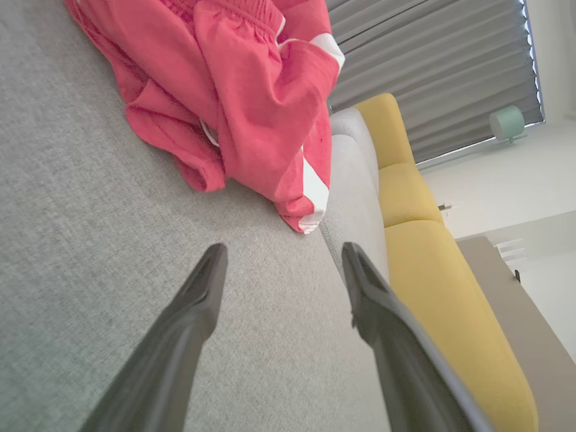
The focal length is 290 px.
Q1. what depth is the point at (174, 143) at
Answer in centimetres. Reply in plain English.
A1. The point at (174, 143) has a depth from the camera of 16.9 cm.

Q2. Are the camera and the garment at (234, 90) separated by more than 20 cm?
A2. No.

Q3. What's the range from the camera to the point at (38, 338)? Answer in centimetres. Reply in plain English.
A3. From the lens, the point at (38, 338) is about 10.2 cm away.

